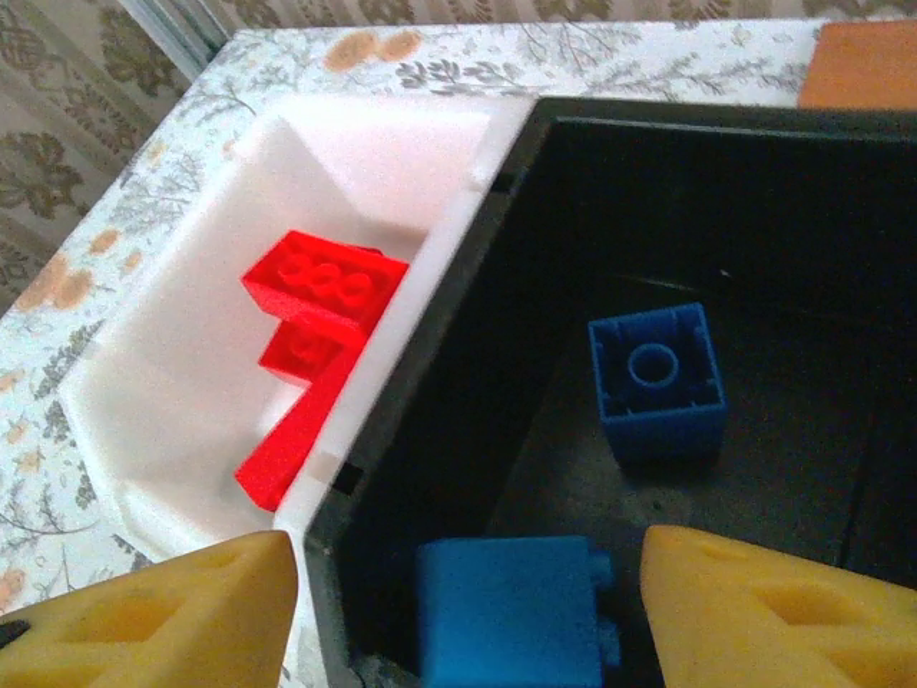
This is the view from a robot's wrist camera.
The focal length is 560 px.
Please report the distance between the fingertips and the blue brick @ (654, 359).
88 mm.
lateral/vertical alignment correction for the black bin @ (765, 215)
Right 81 mm, up 40 mm.
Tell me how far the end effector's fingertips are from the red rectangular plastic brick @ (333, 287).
138 mm.
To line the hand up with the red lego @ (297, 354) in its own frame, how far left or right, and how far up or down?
Left 68 mm, down 30 mm.
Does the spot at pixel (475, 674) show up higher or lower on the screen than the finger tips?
Lower.
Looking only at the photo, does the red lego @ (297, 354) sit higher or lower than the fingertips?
Higher.
